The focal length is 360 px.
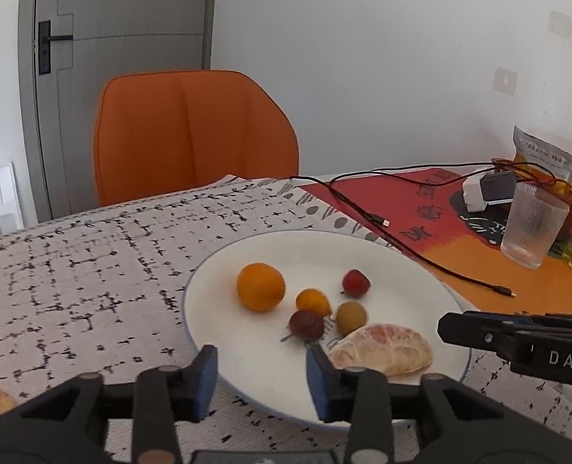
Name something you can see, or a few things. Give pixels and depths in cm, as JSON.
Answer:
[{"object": "dark lychee", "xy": [305, 324], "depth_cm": 24.7}, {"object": "snack bag", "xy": [542, 151], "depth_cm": 55.1}, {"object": "white plate", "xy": [253, 249], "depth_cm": 30.6}, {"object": "yellow-green fruit", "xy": [350, 317], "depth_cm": 25.4}, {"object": "peeled pomelo segment", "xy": [381, 353], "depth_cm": 23.0}, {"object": "red fruit", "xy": [356, 282], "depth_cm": 29.4}]

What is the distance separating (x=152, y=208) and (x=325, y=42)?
893 millimetres

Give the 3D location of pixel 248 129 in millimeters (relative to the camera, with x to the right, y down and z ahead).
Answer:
(-83, -238, 813)

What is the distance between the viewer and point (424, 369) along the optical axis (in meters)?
0.228

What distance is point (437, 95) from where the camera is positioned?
0.806 m

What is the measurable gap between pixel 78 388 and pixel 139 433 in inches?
1.12

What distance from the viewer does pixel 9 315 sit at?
23.1 centimetres

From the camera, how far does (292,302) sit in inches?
11.50

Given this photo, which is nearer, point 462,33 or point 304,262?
point 304,262

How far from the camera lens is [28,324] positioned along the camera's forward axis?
0.748 ft

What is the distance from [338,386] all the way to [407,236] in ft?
1.273

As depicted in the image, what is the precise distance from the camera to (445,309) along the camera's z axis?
261 mm

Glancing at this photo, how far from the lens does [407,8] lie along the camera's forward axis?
2.574ft

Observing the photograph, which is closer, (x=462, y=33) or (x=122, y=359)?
(x=122, y=359)

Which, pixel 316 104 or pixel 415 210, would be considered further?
pixel 316 104

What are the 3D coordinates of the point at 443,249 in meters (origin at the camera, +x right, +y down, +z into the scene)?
(0.204, 0.019, 0.440)

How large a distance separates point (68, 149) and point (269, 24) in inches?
38.66

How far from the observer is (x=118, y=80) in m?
0.618
